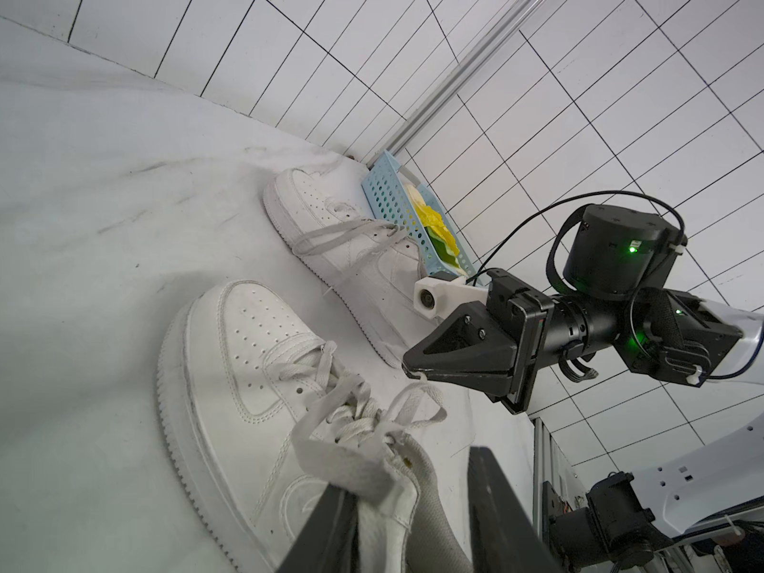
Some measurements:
Input: Looking down from my wrist, is the shoe at (357, 251) off to my left?
Output: Yes
Input: Estimate the distance from the camera to the shoe at (357, 251). I need it in centimetres. Just the number.
Output: 36.0
